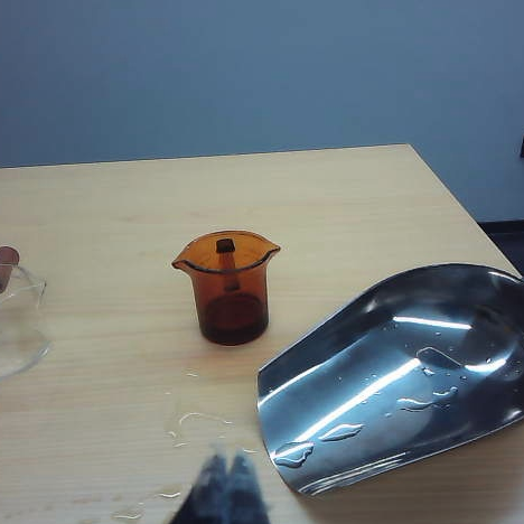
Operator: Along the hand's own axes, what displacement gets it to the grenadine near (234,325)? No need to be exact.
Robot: left 1 in; down 5 in; forward 8 in
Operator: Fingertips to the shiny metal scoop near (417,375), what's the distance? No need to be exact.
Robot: ~9 in
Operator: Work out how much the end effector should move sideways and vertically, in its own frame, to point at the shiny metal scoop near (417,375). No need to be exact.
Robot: right 3 in; down 5 in
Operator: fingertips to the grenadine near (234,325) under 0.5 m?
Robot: yes
